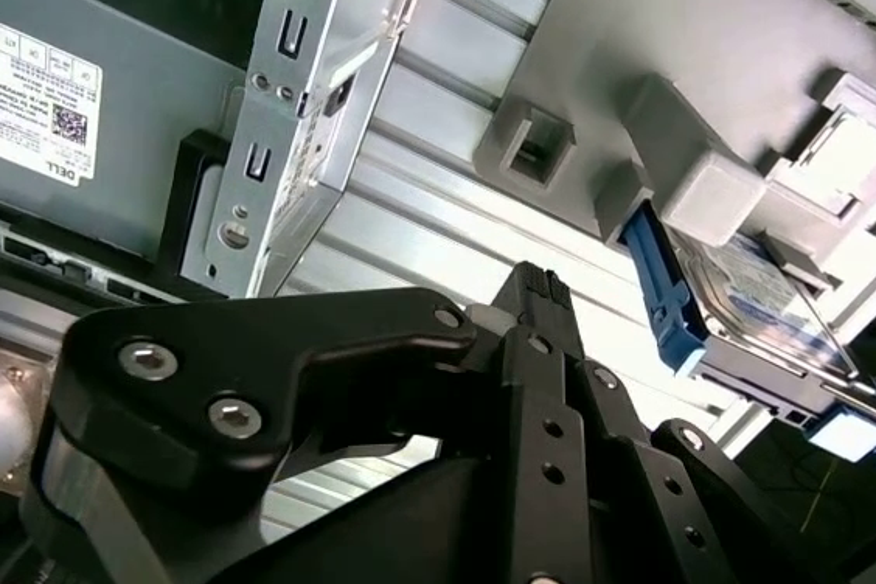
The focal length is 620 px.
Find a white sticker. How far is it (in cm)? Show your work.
Pixel: (50, 87)
Endpoints: (51, 45), (51, 176)
Apparent size = 176 - 45 = 131 px
Actual size ≈ 4.1 cm
Depth = focal length * actual size / apparent size = 620 * 4.1 / 131 = 19.4 cm
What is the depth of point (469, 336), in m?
0.12
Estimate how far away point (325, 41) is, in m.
0.16
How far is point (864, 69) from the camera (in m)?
0.31
